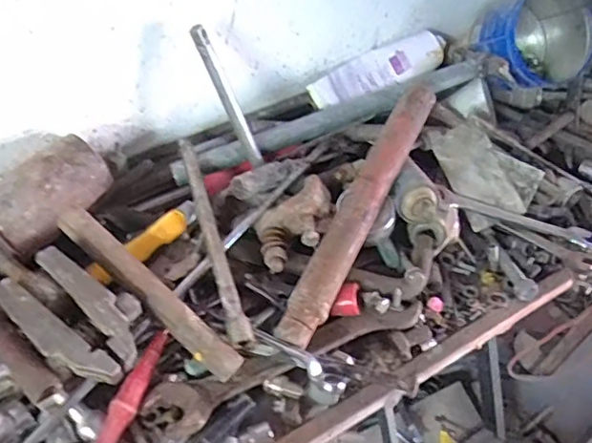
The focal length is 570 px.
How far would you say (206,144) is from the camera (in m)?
0.680

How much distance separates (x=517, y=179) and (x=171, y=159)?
1.404 ft

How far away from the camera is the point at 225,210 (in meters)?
0.644

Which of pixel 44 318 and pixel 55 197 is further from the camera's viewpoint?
pixel 55 197

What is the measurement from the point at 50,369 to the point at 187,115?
1.061 feet

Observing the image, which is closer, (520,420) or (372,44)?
(372,44)

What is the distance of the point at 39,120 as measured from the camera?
0.568 m

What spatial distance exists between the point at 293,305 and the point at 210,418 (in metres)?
0.128

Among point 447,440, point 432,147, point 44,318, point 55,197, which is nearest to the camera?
point 44,318

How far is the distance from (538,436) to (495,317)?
109.3cm

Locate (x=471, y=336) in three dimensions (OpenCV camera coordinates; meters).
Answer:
(0.192, 0.126, 0.627)

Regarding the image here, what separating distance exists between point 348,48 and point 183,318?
16.42 inches

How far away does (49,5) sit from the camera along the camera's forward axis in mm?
495

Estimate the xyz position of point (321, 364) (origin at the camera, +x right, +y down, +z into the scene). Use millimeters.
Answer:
(24, 135, 541)

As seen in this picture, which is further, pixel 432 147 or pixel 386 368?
pixel 432 147

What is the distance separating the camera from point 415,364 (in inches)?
23.18

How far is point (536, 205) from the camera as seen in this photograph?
72.7 centimetres

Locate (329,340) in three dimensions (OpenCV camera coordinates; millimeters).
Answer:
(35, 121, 585)

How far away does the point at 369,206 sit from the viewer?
616 mm

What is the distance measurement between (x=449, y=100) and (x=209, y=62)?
0.356 meters

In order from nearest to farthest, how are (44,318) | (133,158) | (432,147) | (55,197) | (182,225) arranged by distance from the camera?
1. (44,318)
2. (55,197)
3. (182,225)
4. (133,158)
5. (432,147)

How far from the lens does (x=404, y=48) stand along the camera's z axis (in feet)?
2.485

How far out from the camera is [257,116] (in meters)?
0.700
